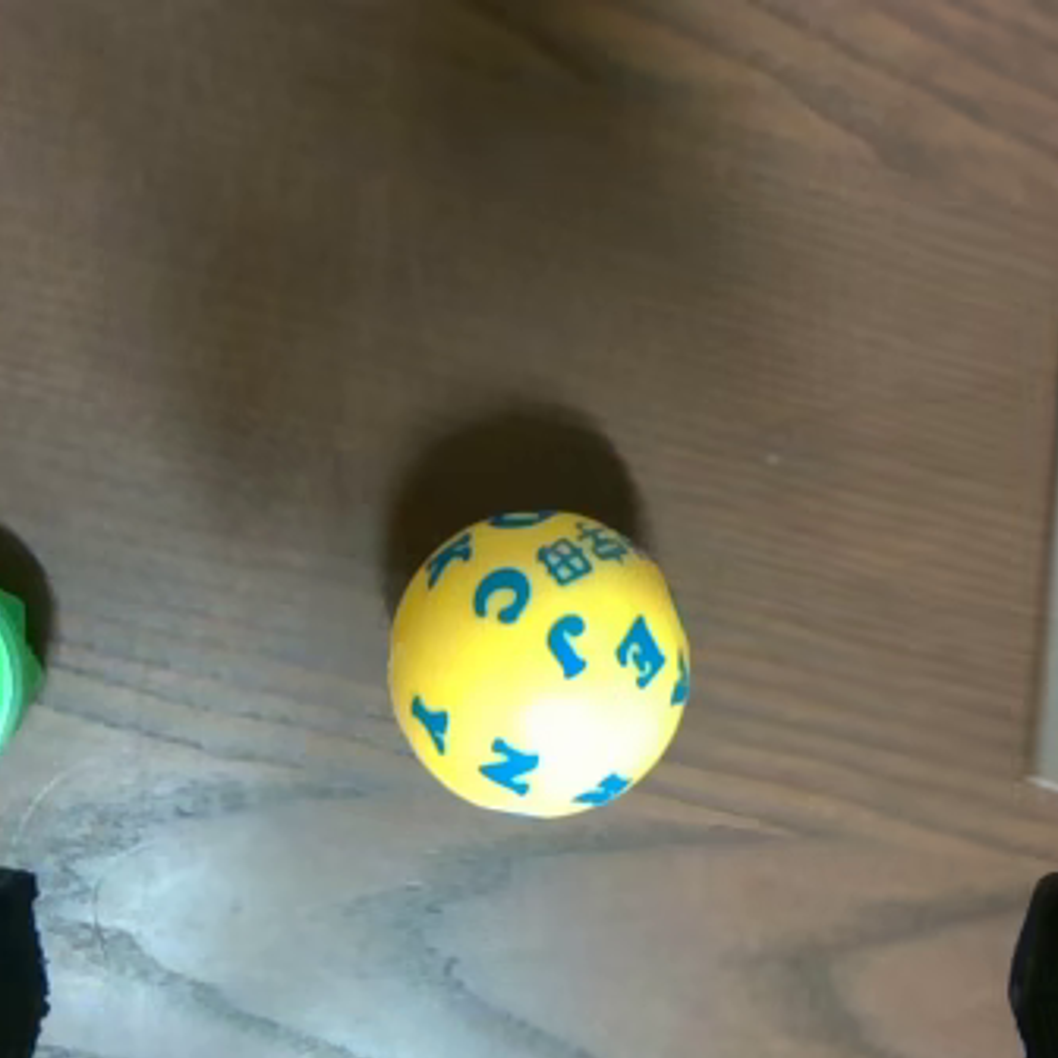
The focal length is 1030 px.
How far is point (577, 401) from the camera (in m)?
0.258
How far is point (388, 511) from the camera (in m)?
0.251
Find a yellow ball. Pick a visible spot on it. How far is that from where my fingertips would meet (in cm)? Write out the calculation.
Where the fingertips would meet: pixel (503, 930), depth ≈ 9.5 cm
Yellow ball: pixel (540, 643), depth ≈ 19.6 cm
Forward = object depth - fingertip depth = 19.6 - 9.5 = 10.1 cm
Right of the fingertips ≈ 0.6 cm
Down from the fingertips ≈ -1.9 cm
Distance = √(forward² + right² + down²) = √(10.1² + 0.6² + (-1.9)²) = 10.3 cm
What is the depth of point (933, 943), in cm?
28.9
